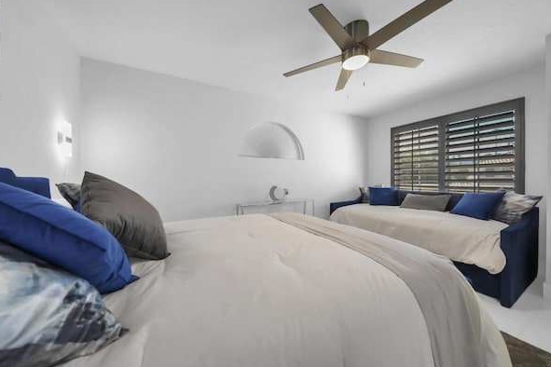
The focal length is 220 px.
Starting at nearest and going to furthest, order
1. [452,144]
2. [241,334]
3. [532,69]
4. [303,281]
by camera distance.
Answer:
[241,334]
[303,281]
[532,69]
[452,144]

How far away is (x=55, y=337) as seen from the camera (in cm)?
42

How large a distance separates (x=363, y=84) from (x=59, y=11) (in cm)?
334

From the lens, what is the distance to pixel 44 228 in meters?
0.53

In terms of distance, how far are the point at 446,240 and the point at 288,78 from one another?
2.64 metres

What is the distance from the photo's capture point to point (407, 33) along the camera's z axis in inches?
80.9

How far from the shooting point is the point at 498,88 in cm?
301

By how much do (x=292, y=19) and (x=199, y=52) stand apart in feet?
3.55

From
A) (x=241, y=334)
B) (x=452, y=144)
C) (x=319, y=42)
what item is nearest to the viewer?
(x=241, y=334)

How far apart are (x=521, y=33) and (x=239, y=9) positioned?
8.54 ft

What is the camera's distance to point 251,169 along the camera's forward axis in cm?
356

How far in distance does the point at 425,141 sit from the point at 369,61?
103 inches

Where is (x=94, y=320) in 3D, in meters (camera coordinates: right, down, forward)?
(-0.41, 0.31, 0.49)

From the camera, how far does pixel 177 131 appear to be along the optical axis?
2.95m

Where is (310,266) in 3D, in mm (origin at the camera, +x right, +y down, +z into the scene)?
(143, 342, 913)

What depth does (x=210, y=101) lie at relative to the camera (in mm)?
3166

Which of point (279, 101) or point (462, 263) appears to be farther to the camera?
point (279, 101)

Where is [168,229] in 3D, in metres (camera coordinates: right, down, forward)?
(-0.77, 0.33, 1.55)

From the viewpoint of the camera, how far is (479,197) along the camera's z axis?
2.73 metres

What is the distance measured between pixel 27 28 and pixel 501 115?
5000 millimetres

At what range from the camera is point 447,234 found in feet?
7.64

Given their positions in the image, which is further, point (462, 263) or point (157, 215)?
point (462, 263)

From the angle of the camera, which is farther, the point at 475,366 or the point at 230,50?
the point at 230,50
